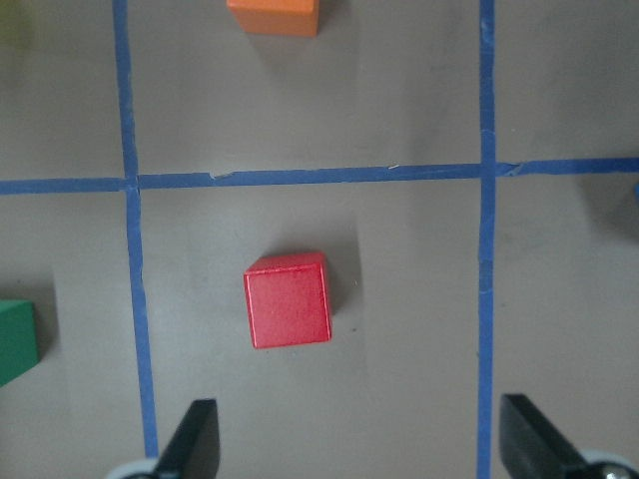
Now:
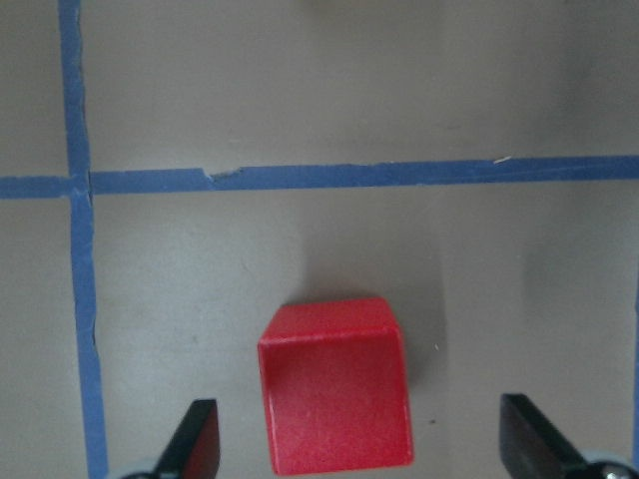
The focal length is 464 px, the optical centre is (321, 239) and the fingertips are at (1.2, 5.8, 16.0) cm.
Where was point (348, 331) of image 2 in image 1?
[294, 266]
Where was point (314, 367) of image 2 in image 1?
[275, 287]
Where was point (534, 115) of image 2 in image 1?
[413, 139]
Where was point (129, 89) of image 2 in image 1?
[163, 123]
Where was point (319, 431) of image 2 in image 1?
[278, 322]
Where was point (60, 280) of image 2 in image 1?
[119, 243]
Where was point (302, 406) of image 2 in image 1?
[268, 308]
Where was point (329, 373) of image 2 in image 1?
[283, 290]
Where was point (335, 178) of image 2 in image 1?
[292, 178]
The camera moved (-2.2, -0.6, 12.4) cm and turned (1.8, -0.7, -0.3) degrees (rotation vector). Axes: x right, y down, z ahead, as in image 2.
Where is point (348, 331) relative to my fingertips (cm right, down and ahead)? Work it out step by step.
Match in image 1: (294, 266)
Lens distortion: small
Without the rotation = (294, 266) rotated by (-1.8, 0.7, 0.3) degrees = (299, 281)
Parallax in y = 281 - 331 = -50 px
Pixels from centre = 281 - 239 = 42 px
Depth = (focal length * move down - pixels from centre * move ahead) / parallax = (464 * (-0.6) - 42 * 12.4) / (-50) = (-278.4 - 520.8) / (-50) = -799.2 / (-50) = 16.0 cm
Right of the camera = (x - centre x) * depth / focal length = (348 - 321) * 16.0 / 464 = 0.9 cm
Down from the camera = (y - centre y) * depth / focal length = (331 - 239) * 16.0 / 464 = 3.2 cm
From the fingertips = (right, down, depth) - fingertips = (0.9, 3.2, 16.0) - (1.2, 5.8, 16.0) = (-0.3, -2.6, 0.0) cm
Between the fingers? no
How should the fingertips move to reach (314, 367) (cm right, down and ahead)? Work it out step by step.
Match in image 1: (275, 287)
Lens distortion: small
Without the rotation = (275, 287) rotated by (-1.8, 0.7, 0.3) degrees = (280, 301)
Parallax in y = 301 - 367 = -66 px
Pixels from centre = 301 - 239 = 62 px
Depth = (focal length * move down - pixels from centre * move ahead) / parallax = (464 * (-0.6) - 62 * 12.4) / (-66) = (-278.4 - 768.8) / (-66) = -1047.2 / (-66) = 15.9 cm
Right of the camera = (x - centre x) * depth / focal length = (314 - 321) * 15.9 / 464 = -0.2 cm
Down from the camera = (y - centre y) * depth / focal length = (367 - 239) * 15.9 / 464 = 4.4 cm
From the fingertips = (right, down, depth) - fingertips = (-0.2, 4.4, 15.9) - (1.2, 5.8, 16.0) = (-1.4, -1.4, -0.1) cm
Between the fingers? maybe
